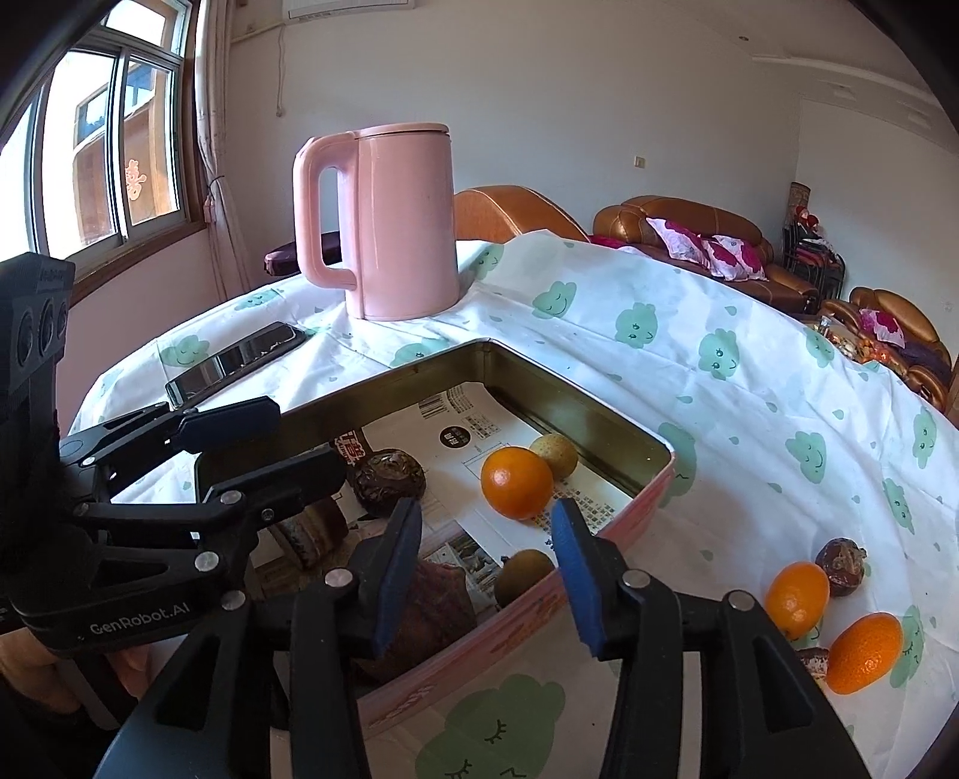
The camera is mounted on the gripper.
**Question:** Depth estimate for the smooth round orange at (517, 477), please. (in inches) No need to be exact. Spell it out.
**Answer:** seven inches

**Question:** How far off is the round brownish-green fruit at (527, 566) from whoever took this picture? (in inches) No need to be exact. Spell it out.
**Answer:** six inches

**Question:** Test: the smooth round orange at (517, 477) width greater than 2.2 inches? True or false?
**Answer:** false

